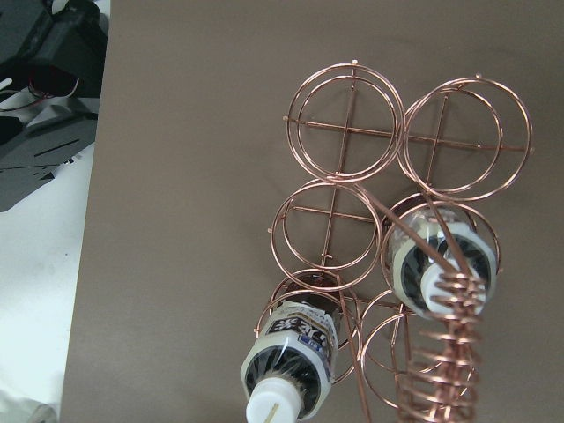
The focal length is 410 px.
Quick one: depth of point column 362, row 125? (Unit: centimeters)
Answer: 41.0 cm
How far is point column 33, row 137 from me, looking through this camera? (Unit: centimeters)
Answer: 42.0 cm
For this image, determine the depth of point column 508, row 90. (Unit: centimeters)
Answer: 38.0 cm
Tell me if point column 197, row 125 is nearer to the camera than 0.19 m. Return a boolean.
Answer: false
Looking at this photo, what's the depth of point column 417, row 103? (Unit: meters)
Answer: 0.398 m
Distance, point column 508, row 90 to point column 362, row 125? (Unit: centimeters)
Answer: 13.6 cm
